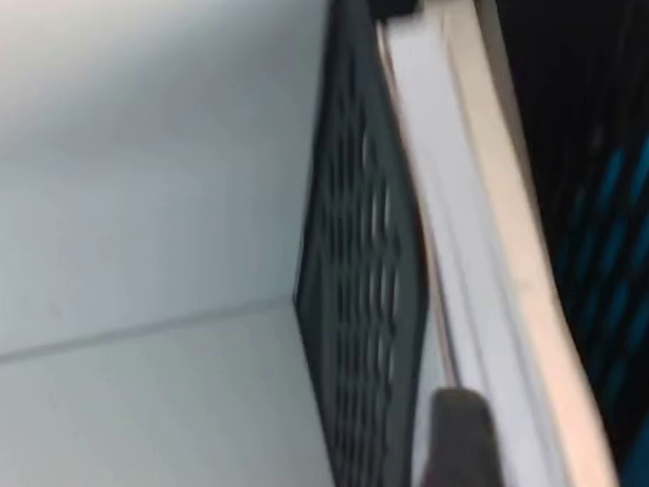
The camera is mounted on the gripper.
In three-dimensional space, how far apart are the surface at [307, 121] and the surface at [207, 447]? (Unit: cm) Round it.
~20 cm
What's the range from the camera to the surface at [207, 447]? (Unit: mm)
~465 mm
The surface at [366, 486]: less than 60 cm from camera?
yes
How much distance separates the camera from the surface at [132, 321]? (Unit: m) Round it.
~0.49 m
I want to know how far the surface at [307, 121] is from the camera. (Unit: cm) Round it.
~36 cm
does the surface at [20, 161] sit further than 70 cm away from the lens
no
